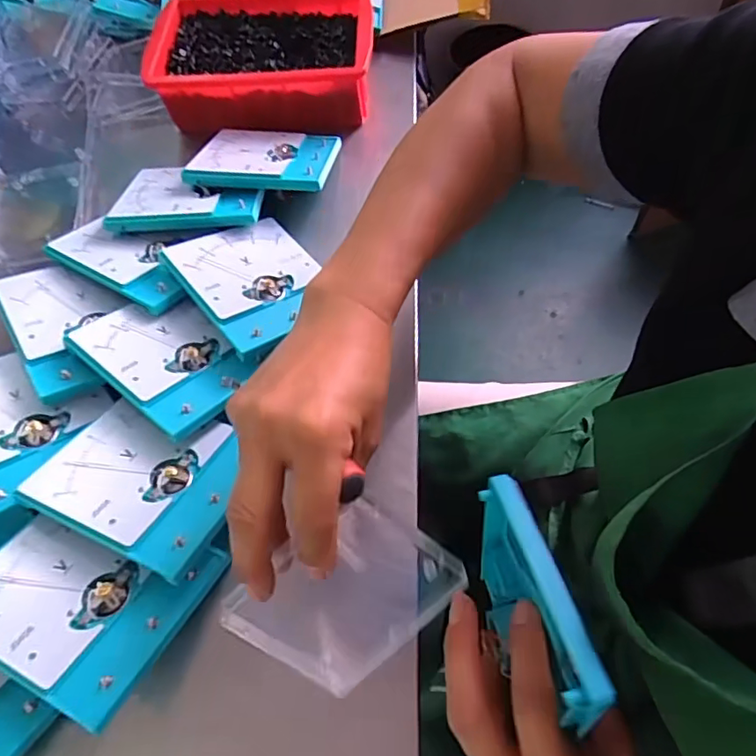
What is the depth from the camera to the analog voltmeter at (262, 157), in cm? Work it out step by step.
Edge pixels: (192, 158), (334, 163)
Actual size across the view ≈ 12.4 cm
Size in the image = sqrt((334 - 192)^2 + (163 - 158)^2) = 142 px
Focal length ≈ 530 px
Distance from the camera = focal length * actual size / size in the image = 530 * 12.4 / 142 = 46.3 cm
